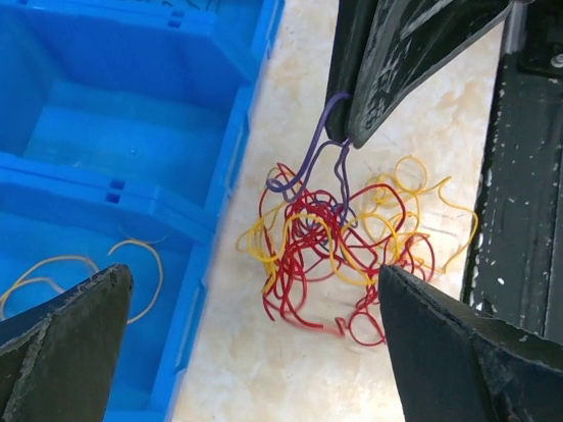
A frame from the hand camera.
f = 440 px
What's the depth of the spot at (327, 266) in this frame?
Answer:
Roughly 15.8 inches.
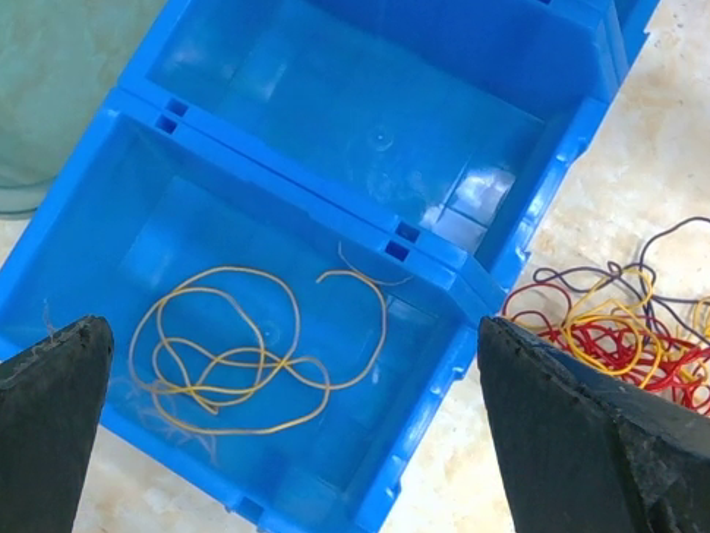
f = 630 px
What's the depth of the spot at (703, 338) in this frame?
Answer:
Roughly 16.2 inches.
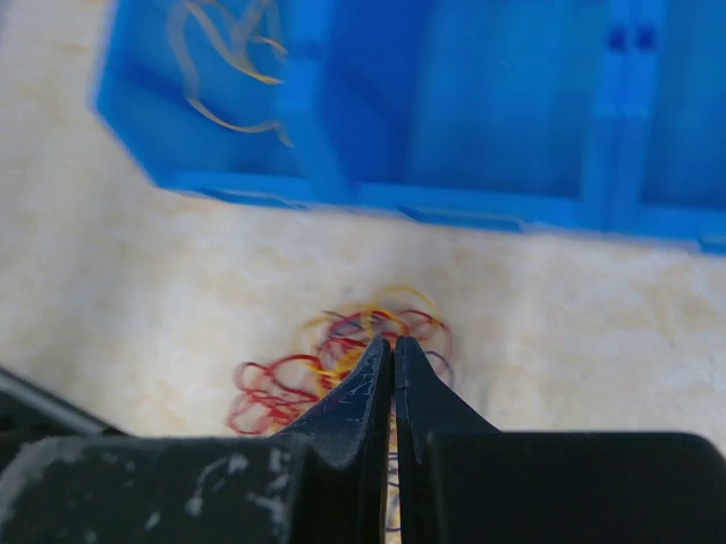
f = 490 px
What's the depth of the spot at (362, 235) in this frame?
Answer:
Roughly 13.8 inches.
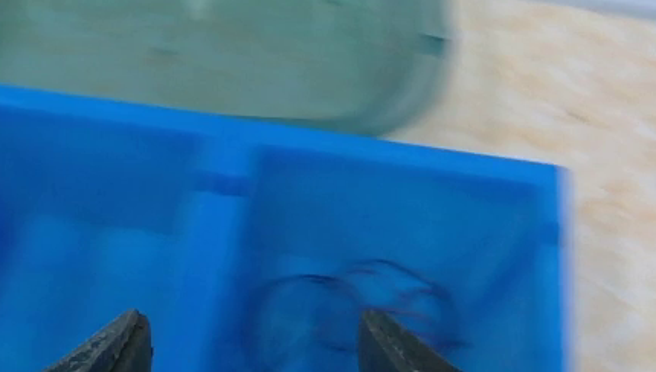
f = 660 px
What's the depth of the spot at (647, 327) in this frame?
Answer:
Roughly 15.5 inches.
